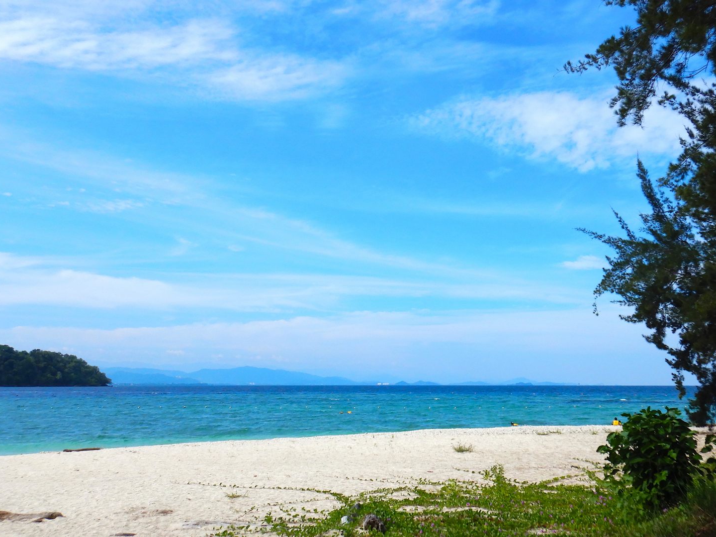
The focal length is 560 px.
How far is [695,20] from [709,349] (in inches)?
627

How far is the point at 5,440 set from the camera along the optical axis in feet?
97.6

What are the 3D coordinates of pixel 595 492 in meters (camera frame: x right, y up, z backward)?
(4.09, -3.84, -9.28)

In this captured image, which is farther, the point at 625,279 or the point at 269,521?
the point at 625,279

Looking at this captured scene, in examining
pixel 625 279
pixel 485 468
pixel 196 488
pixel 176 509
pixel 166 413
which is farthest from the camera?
pixel 166 413

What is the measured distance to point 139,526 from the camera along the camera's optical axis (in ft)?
28.1

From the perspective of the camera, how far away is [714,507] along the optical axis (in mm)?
5071

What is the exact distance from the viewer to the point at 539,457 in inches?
651

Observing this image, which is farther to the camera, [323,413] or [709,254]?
[323,413]

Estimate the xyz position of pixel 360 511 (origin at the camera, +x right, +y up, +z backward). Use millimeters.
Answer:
(53, -3696, -8460)

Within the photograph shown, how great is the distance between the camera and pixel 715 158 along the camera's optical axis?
26.0ft

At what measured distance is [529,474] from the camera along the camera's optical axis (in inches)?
516

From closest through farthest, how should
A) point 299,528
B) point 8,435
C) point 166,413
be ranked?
point 299,528 < point 8,435 < point 166,413

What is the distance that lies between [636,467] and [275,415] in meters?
44.9

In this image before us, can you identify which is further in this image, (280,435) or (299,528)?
(280,435)

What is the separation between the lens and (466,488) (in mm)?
11064

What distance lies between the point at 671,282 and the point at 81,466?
19.5 m

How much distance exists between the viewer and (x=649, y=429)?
19.1 feet

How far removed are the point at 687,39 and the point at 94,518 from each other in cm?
1093

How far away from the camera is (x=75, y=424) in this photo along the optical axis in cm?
3887

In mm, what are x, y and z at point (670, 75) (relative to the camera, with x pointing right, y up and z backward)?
(4212, 2606, -7229)

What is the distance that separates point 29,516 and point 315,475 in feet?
20.5

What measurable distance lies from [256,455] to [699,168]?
15358 mm
